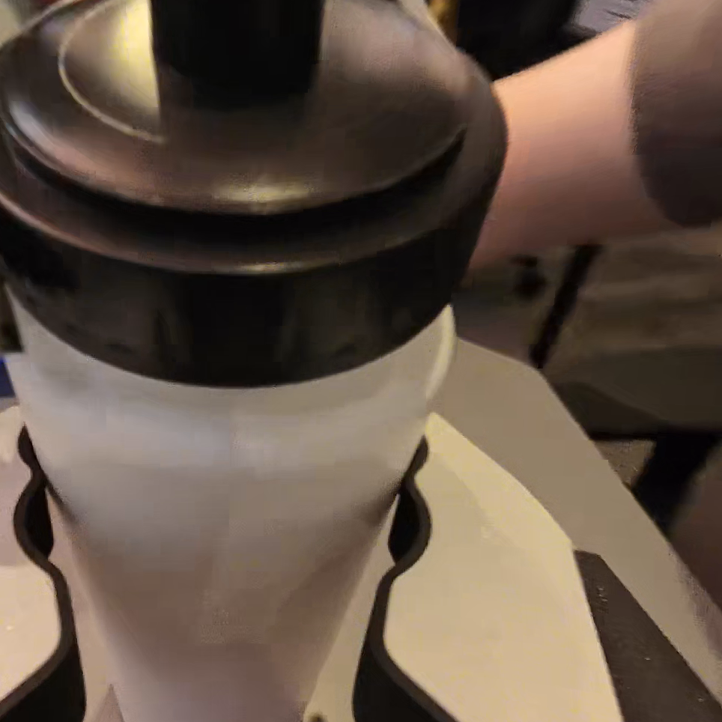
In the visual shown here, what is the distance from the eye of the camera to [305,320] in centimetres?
6.3

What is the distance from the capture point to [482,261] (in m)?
0.396

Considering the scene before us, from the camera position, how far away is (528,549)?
93 mm

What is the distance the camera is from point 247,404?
0.069 m

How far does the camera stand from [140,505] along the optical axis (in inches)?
3.12

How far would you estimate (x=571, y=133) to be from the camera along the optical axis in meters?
0.336

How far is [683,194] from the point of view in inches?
13.18

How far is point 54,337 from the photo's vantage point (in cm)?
6.5

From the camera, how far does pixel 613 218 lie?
355 mm
